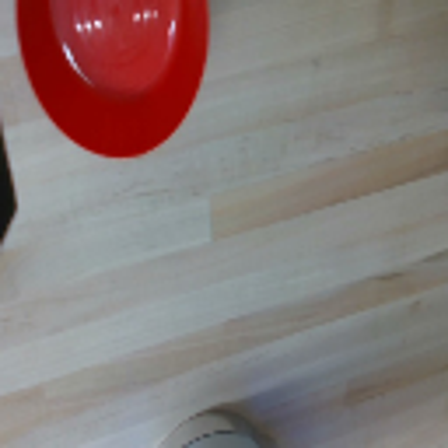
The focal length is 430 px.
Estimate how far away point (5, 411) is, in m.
0.376
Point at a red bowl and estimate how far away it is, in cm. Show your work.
Position in the image: (113, 71)
Endpoints: (29, 78), (201, 78)
Span in pixels = 201 − 29 = 172 px
Actual span ≈ 10.9 cm
Distance = focal length × actual span ÷ span in pixels = 430 × 10.9 ÷ 172 = 27.2 cm
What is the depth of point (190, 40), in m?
0.294
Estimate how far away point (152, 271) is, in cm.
36.4
